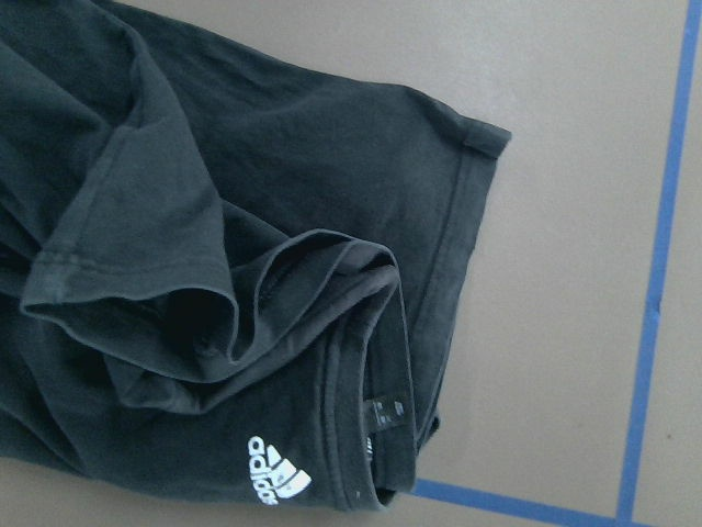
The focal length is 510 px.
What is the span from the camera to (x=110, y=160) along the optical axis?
22.2 cm

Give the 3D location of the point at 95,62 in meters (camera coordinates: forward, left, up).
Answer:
(0.292, 0.148, 0.115)

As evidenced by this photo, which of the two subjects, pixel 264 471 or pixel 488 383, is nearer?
pixel 264 471

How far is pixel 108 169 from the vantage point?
0.218 m

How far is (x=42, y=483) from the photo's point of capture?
0.275 metres

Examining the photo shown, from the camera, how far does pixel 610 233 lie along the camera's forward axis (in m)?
0.317

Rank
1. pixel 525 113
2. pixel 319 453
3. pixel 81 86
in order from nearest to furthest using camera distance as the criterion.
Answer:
pixel 319 453 < pixel 81 86 < pixel 525 113

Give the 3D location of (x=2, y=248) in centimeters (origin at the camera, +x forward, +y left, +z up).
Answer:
(26.0, 18.0, 0.7)

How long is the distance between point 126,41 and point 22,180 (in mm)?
98

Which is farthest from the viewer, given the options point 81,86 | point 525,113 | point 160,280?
point 525,113

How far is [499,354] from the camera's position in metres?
0.302

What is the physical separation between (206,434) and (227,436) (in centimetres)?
1.1

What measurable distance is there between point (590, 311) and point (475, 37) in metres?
0.187

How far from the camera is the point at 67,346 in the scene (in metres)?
0.248

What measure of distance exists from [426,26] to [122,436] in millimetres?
296

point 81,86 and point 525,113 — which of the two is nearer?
point 81,86

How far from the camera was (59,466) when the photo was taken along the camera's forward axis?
0.264m

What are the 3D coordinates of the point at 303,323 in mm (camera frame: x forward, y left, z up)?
(253, 25, -31)

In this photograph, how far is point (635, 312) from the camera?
312mm

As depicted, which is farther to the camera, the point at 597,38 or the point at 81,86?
the point at 597,38

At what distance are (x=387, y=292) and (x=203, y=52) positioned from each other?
0.183 m

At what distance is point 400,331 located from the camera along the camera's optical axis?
11.12 inches

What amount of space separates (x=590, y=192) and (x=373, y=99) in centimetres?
14.8
